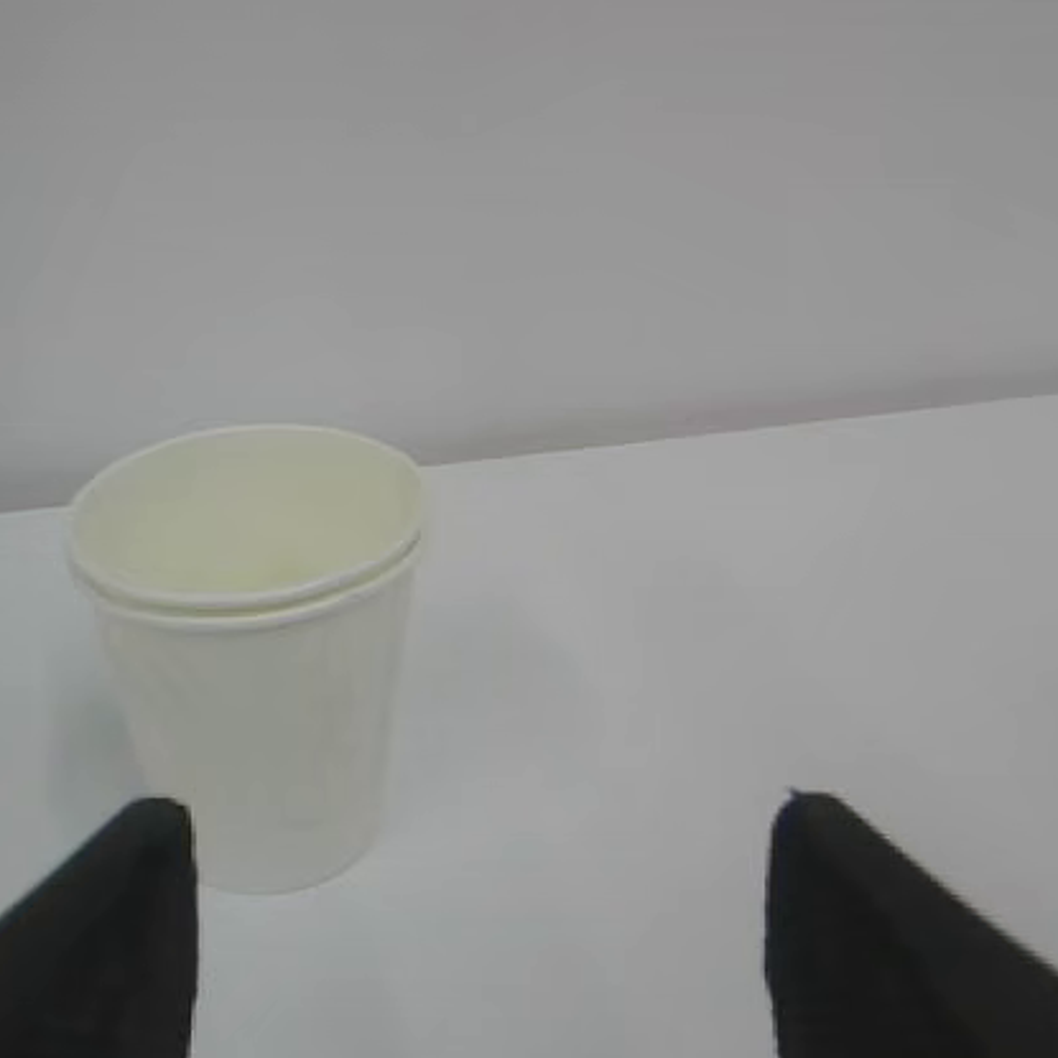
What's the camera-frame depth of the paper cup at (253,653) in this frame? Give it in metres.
The paper cup at (253,653) sits 0.241 m from the camera.
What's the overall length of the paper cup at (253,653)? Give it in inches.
The actual length of the paper cup at (253,653) is close to 4.2 in.
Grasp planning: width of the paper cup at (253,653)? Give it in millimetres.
The paper cup at (253,653) measures 60 mm across.
